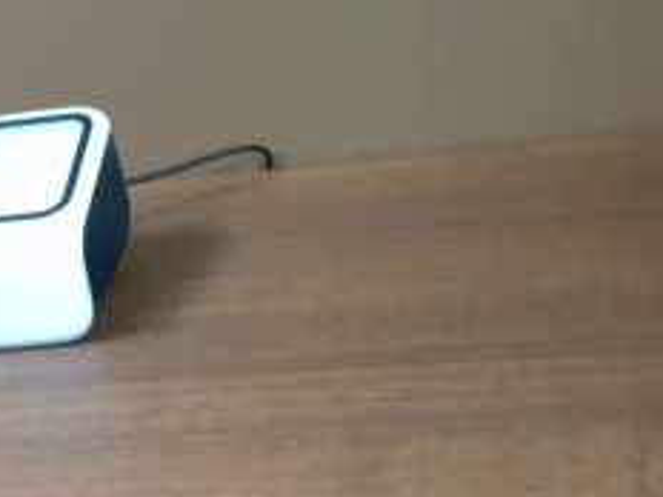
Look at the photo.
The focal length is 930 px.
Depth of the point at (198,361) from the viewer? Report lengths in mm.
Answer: Approximately 453 millimeters
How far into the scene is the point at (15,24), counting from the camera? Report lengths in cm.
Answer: Approximately 60.6 centimeters
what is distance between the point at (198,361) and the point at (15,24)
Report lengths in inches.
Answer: Approximately 11.4 inches
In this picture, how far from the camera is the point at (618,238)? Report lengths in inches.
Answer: Approximately 19.2 inches
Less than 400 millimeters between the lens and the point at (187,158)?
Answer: No
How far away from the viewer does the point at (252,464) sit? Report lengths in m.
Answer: Approximately 0.384 meters
